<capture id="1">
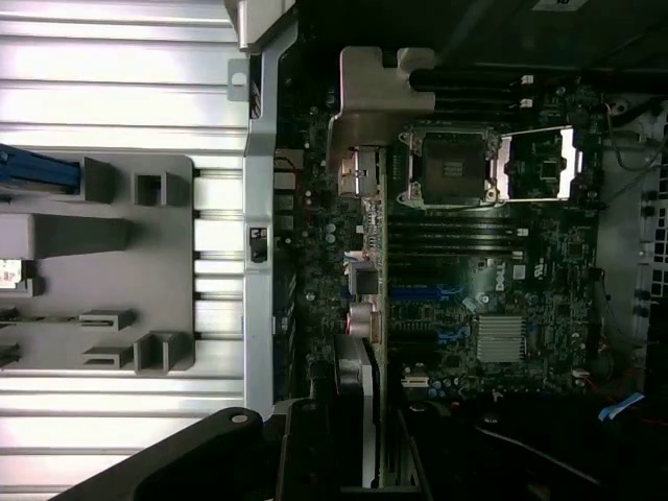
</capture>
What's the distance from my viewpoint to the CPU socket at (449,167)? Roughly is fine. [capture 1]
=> Roughly 378 millimeters from the viewpoint.
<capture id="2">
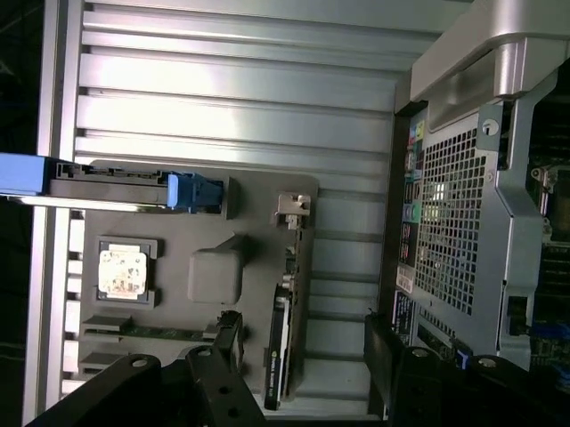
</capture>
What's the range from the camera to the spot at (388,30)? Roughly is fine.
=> It's roughly 334 millimeters from the lens.
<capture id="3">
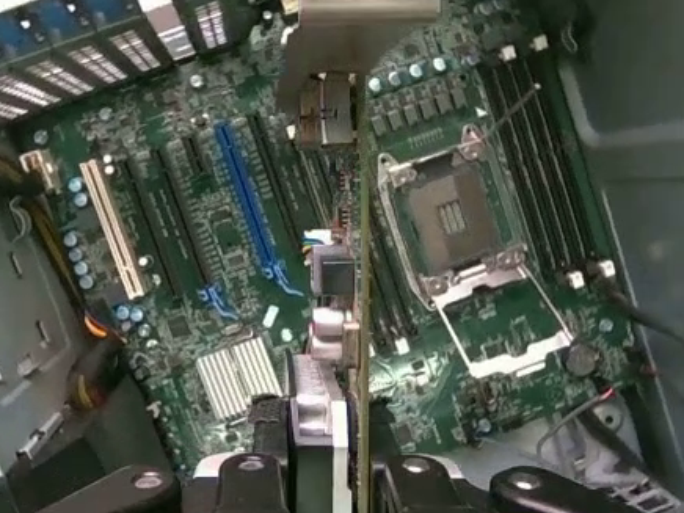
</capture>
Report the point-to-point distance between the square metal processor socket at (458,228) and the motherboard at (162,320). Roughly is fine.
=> Estimated: 193 millimeters.
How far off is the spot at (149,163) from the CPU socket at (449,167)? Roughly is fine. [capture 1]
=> Close to 282 millimeters.
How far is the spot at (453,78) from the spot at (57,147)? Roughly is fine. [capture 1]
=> Close to 379 millimeters.
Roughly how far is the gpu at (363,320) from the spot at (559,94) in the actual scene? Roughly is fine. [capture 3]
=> Around 311 millimeters, point to point.
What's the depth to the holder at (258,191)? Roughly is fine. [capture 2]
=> Approximately 337 millimeters.
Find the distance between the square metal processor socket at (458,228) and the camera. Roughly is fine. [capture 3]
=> The square metal processor socket at (458,228) sits about 393 millimeters away.
